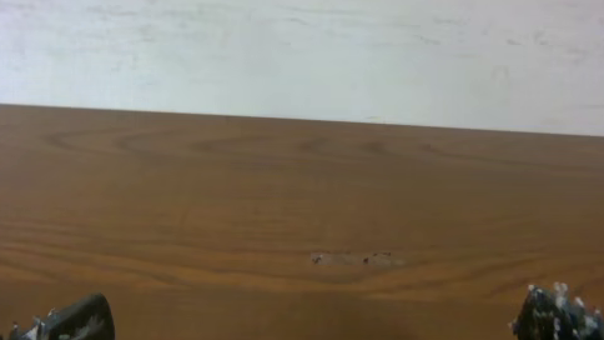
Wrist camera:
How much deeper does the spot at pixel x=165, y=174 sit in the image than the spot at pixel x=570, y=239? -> about 0.073 m
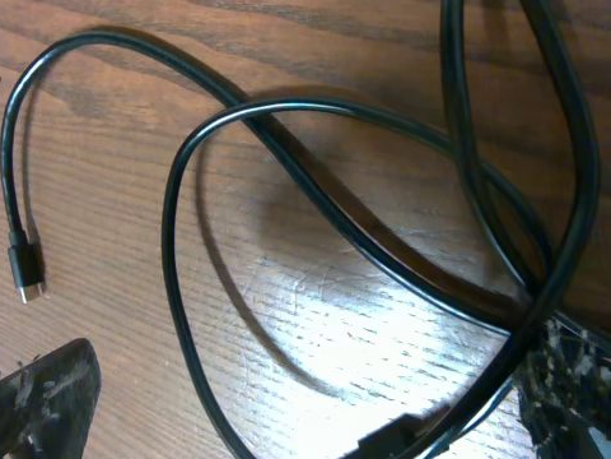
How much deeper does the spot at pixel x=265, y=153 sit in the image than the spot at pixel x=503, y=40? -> about 0.030 m
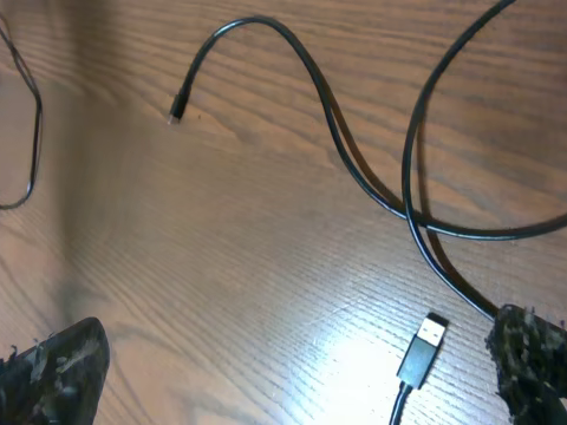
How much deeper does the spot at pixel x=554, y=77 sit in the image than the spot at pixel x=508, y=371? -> about 0.103 m
